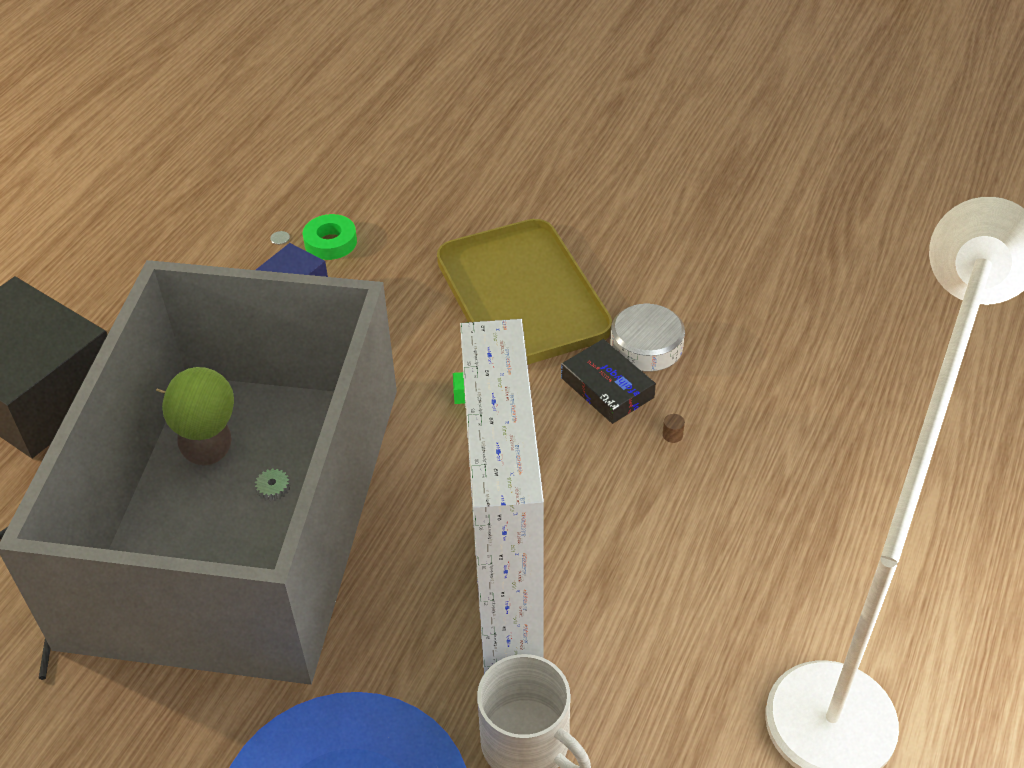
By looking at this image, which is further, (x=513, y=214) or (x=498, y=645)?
(x=513, y=214)

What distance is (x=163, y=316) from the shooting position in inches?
54.69

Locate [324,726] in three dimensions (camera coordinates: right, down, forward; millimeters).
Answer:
(-171, 313, 1158)

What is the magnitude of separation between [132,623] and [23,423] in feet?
1.037

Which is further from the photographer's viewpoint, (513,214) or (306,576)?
(513,214)

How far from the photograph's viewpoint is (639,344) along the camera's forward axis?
145.0cm

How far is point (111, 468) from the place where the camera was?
1295 millimetres

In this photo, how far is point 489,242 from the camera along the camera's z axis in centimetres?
162.4

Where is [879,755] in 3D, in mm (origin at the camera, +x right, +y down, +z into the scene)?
(326, 329, 1124)

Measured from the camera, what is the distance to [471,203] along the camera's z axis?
168.2cm

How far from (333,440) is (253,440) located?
24.5 cm

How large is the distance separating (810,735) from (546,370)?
524mm

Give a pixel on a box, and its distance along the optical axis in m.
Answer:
[504,489], 0.979 m

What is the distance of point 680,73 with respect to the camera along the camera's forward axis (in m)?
1.879

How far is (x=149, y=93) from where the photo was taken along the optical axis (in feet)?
6.128

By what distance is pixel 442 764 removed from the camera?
112.8cm

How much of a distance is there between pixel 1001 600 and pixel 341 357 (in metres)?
0.732
